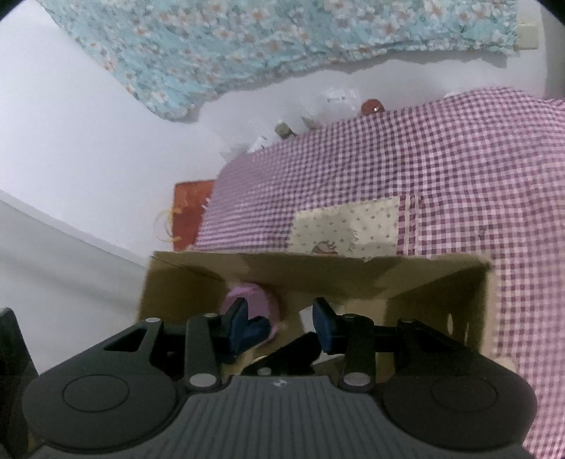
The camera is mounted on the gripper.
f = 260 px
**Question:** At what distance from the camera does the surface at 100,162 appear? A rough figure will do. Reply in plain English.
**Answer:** The range from the camera to the surface at 100,162 is 674 millimeters.

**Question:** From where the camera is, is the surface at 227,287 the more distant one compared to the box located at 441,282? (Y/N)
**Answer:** Y.

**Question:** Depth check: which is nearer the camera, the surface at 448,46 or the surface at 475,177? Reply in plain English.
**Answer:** Out of the surface at 448,46 and the surface at 475,177, closest to the camera is the surface at 475,177.

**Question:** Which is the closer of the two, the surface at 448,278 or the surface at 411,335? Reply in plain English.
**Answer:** When the surface at 448,278 and the surface at 411,335 are compared by distance to the camera, the closer is the surface at 411,335.

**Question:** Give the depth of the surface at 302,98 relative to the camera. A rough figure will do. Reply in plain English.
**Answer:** From where the picture was taken, the surface at 302,98 is about 785 millimeters away.

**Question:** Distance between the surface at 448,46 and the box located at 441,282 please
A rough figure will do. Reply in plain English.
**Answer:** The distance of the surface at 448,46 from the box located at 441,282 is about 692 millimeters.

